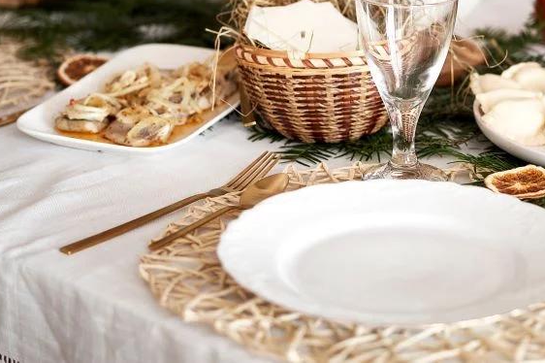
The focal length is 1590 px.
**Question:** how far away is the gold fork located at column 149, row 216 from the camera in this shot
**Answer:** Roughly 48.8 inches from the viewpoint.

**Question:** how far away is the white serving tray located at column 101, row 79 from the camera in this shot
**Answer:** Roughly 59.9 inches from the viewpoint.

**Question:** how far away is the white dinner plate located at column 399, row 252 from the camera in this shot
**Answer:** Roughly 46.0 inches from the viewpoint.

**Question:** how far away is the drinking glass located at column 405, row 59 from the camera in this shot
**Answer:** Roughly 49.0 inches from the viewpoint.

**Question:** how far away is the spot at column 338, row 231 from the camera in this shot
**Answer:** Roughly 47.0 inches from the viewpoint.

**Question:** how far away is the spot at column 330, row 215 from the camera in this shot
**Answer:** Roughly 47.2 inches from the viewpoint.

